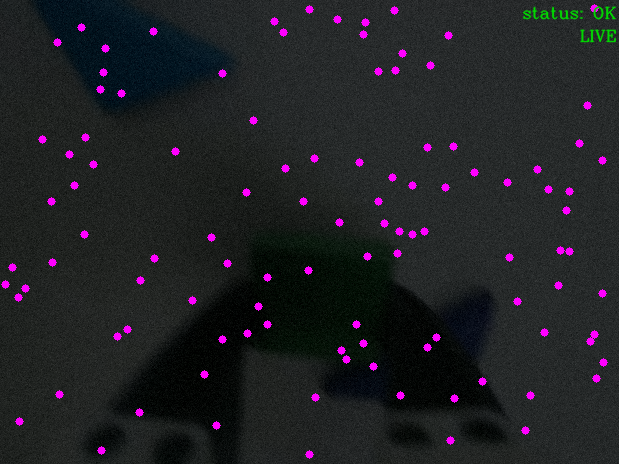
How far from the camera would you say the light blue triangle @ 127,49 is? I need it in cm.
9.7 centimeters
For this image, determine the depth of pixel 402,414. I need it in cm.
7.9 centimeters
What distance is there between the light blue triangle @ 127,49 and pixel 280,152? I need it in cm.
4.1 centimeters
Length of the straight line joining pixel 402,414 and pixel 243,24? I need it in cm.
8.8 centimeters
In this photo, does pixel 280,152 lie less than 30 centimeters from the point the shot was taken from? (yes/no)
yes
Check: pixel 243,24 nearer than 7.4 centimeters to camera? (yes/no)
no
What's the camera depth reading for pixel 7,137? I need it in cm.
11.9 centimeters
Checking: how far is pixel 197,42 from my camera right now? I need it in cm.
9.9 centimeters
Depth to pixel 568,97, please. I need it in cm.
10.0 centimeters
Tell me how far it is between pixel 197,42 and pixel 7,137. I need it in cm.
6.4 centimeters
